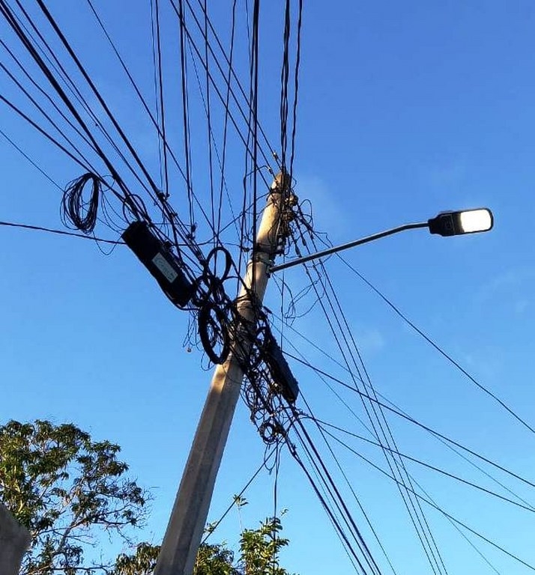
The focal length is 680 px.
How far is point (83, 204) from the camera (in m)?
4.016
